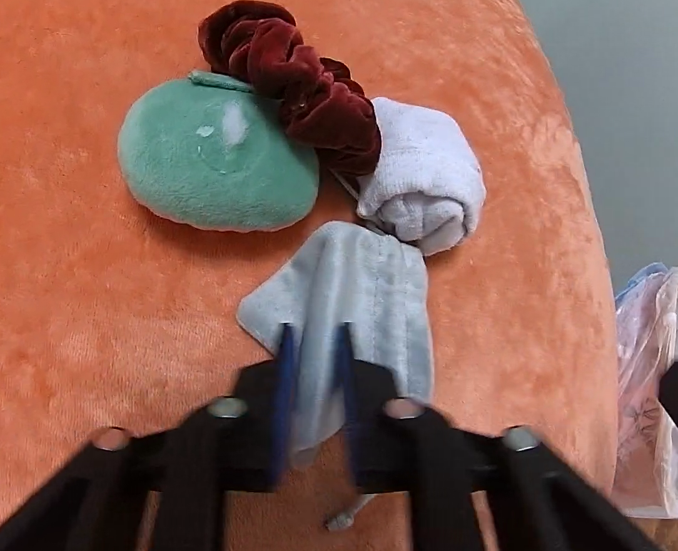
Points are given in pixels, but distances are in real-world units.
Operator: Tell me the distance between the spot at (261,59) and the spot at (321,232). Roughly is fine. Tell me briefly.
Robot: Estimated: 65 mm.
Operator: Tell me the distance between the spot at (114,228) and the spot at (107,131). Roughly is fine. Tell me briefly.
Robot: Estimated: 43 mm.
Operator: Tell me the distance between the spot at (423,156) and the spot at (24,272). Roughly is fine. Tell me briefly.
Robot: Estimated: 154 mm.
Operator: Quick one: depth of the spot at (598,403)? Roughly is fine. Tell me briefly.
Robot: About 206 mm from the camera.
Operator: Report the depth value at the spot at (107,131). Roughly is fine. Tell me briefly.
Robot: Estimated at 126 mm.
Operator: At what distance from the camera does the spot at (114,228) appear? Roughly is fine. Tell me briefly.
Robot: 121 mm.
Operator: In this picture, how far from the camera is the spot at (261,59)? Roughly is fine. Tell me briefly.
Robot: Roughly 107 mm.
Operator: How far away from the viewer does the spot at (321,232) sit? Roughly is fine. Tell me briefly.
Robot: 141 mm.
